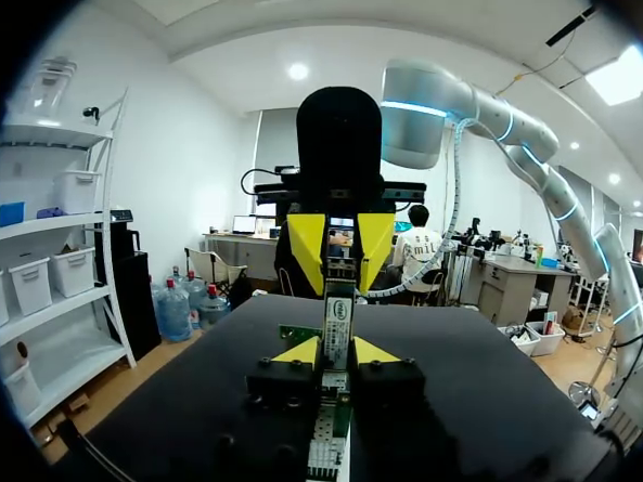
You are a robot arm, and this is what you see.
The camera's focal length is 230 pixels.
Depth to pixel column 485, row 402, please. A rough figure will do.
0.2 m
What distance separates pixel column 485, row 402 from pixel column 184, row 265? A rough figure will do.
2.6 m
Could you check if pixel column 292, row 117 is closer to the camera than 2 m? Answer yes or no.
no
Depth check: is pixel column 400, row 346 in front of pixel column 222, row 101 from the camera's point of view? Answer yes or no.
yes
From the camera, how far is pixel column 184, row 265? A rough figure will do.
2.2 m
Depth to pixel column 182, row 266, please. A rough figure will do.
2.2 m
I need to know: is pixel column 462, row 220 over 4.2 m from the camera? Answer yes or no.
no
